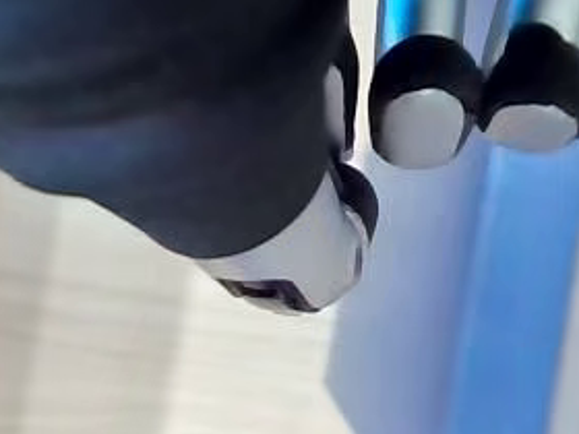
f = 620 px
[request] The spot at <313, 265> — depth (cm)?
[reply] 9.6 cm
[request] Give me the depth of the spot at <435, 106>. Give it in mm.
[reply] 113 mm
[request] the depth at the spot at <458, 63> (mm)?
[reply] 114 mm
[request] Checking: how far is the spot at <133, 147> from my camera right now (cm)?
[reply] 6.4 cm
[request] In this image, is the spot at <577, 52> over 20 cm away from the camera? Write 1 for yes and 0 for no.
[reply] 0
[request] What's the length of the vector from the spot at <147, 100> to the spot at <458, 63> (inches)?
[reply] 2.9 in
